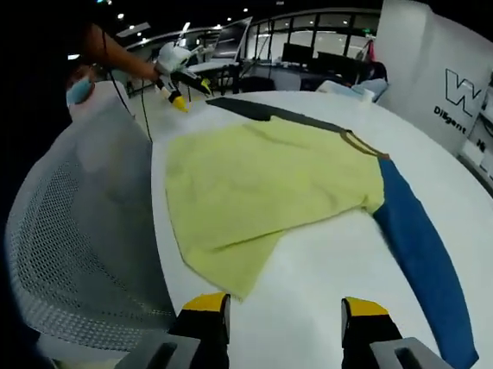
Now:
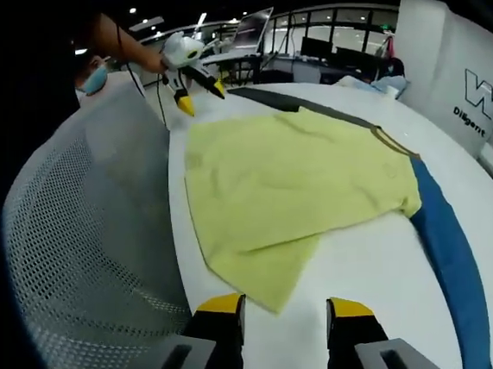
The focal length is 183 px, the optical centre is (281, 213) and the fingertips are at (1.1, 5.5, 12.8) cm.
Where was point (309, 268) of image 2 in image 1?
[272, 261]
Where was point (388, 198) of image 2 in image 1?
[349, 197]
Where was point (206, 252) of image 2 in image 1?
[183, 249]
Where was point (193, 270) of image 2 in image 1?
[173, 266]
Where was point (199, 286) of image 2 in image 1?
[179, 280]
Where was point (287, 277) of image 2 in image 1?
[252, 269]
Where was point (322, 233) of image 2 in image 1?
[285, 230]
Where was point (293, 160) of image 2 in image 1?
[260, 167]
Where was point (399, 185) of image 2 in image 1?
[365, 185]
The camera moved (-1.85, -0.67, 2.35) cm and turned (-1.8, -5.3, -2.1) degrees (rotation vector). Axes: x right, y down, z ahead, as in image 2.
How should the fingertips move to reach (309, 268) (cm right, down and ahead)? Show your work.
Same point in image 1: (272, 261)
Lens distortion: small
Without the rotation = (272, 261) rotated by (1.8, 5.3, 2.1) degrees = (287, 255)
Parallax in x = 287 − 309 = -22 px
Pixels from centre = 287 − 281 = 6 px
Depth = (focal length × move right − pixels from centre × move ahead) / parallax = (183 × (-1.85) − 6 × 2.35) / (-22) = (-338.55 − 14.1) / (-22) = -352.65 / (-22) = 16.0 cm
Right of the camera ≈ 2.5 cm
Down from the camera ≈ 5.0 cm
Offset = (right, down, depth) − fingertips = (2.5, 5.0, 16.0) − (1.1, 5.5, 12.8) = (1.4, -0.5, 3.2) cm
Between the fingers? no
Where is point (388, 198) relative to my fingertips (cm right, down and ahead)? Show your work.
Same point in image 1: (349, 197)
Lens distortion: too large to triangulate
Estimated depth ≈ 20.1 cm
Right of the camera ≈ 13.4 cm
Down from the camera ≈ -1.9 cm
Offset = (right, down, depth) − fingertips = (13.4, -1.9, 20.1) − (1.1, 5.5, 12.8) = (12.3, -7.4, 7.3) cm
Between the fingers? no
